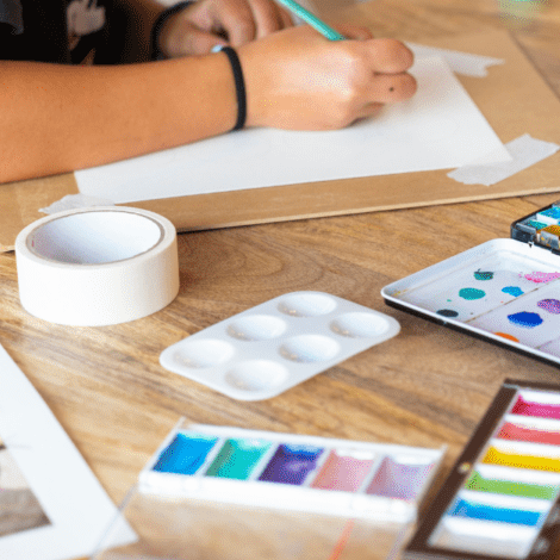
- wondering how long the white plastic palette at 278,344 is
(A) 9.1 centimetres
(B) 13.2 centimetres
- (B) 13.2 centimetres
